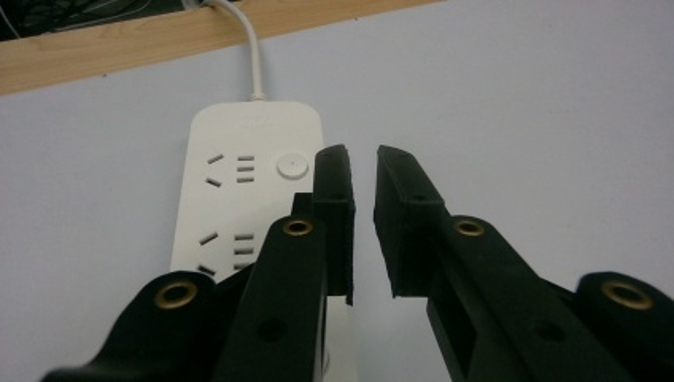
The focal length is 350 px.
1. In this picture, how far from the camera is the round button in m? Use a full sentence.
The scene depth at the round button is 0.163 meters.
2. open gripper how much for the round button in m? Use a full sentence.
Width-wise, the round button comes in at 0.014 meters.
